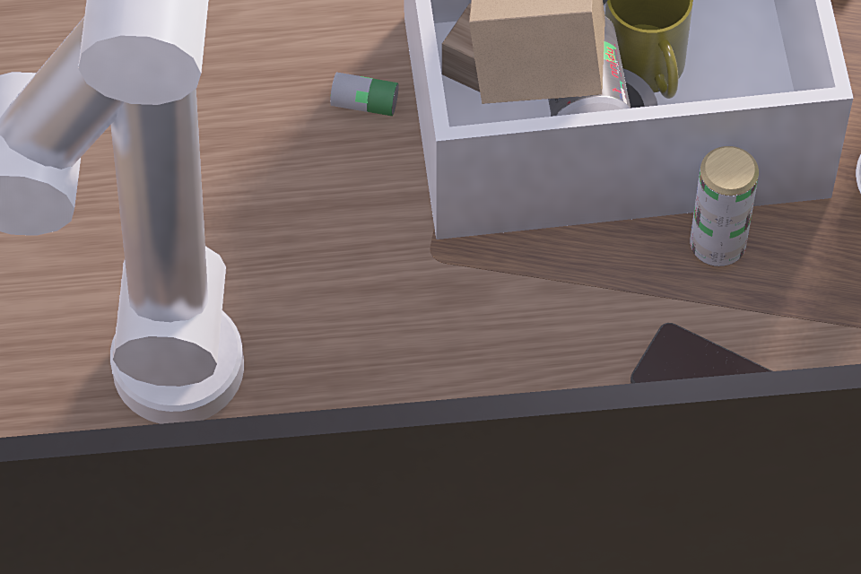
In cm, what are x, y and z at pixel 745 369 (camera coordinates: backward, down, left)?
(-269.4, 7.6, -29.0)

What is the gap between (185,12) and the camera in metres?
2.189

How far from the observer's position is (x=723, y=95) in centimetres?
285.3

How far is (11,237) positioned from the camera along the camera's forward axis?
2.778m

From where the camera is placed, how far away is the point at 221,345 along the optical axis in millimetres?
2678

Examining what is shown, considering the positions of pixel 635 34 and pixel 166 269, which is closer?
pixel 166 269

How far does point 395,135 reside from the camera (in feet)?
9.301

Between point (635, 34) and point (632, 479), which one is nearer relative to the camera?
point (632, 479)

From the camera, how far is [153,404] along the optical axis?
264.9cm

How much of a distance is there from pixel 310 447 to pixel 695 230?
678mm

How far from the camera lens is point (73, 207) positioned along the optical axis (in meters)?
2.365

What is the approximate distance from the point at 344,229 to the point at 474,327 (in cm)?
16.3

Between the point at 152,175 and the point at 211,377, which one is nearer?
the point at 152,175

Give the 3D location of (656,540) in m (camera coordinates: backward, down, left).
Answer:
(-2.365, 0.204, -0.183)

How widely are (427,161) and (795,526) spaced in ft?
1.968

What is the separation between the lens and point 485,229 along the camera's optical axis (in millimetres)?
2769

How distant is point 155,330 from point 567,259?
16.87 inches

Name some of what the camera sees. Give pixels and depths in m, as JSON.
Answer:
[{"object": "battery", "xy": [364, 94], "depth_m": 2.823}, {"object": "box", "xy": [537, 48], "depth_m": 2.628}]
